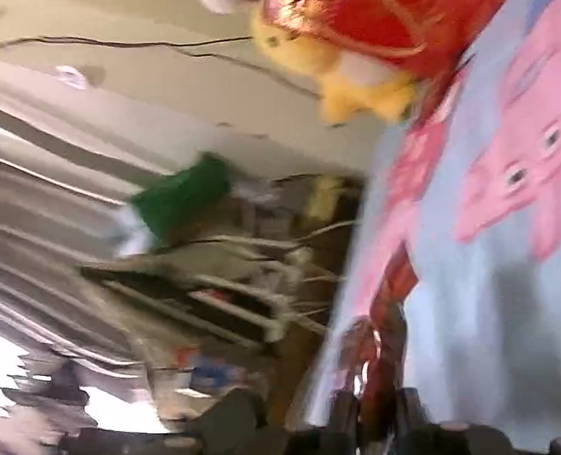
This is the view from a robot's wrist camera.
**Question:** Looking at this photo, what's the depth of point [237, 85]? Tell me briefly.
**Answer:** From the viewpoint of this photo, point [237, 85] is 87.2 centimetres away.

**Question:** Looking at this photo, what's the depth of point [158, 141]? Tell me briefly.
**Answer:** From the viewpoint of this photo, point [158, 141] is 103.2 centimetres away.

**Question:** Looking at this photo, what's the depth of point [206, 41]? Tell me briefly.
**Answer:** From the viewpoint of this photo, point [206, 41] is 86.4 centimetres away.

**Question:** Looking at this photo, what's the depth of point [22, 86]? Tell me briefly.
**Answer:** From the viewpoint of this photo, point [22, 86] is 93.4 centimetres away.

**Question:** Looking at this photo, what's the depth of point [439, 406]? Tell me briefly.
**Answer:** From the viewpoint of this photo, point [439, 406] is 23.8 centimetres away.

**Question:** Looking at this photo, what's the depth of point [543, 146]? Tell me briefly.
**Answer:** From the viewpoint of this photo, point [543, 146] is 21.8 centimetres away.

